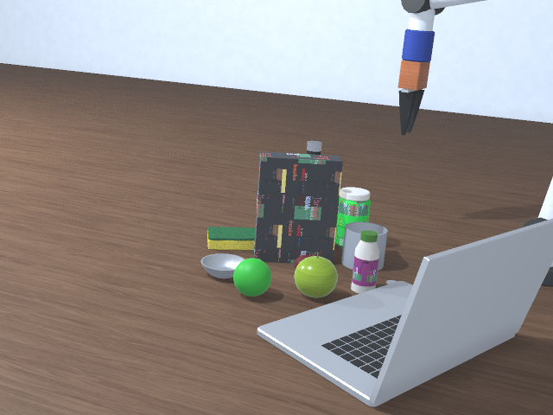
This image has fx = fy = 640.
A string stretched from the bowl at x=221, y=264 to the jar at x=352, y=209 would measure 12.4 inches.
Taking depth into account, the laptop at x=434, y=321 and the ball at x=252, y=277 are 14.5 inches apart.
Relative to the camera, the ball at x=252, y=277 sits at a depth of 42.3 inches.
